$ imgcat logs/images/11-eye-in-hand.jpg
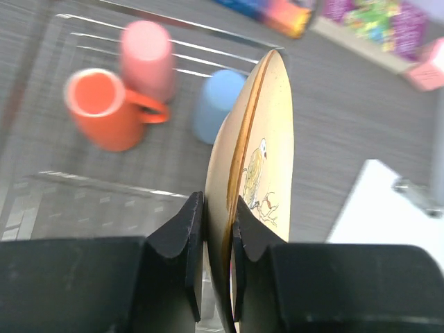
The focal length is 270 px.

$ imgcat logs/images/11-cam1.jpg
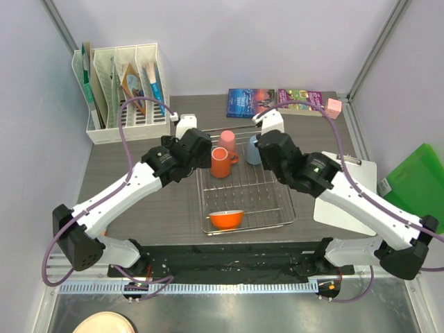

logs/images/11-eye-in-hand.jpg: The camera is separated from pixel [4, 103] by 39.3 cm.
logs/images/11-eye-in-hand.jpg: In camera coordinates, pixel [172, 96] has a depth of 41.9 cm.
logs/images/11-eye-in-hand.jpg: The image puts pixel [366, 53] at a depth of 50.8 cm.
